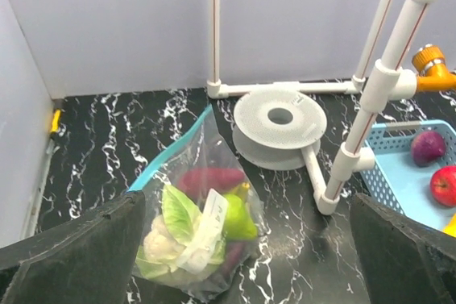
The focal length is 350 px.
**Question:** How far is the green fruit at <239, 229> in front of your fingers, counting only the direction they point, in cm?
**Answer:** 17.7 cm in the pointing direction.

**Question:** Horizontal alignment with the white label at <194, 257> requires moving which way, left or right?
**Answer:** Looks like left.

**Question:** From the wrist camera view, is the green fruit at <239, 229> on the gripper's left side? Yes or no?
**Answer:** yes

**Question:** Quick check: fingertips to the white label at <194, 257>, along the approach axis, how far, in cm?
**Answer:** 10.9 cm or so.

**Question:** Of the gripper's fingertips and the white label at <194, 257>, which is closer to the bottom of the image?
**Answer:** The white label at <194, 257> is nearer the bottom of the image than the gripper's fingertips.

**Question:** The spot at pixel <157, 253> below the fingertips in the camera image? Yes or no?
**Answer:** Yes.

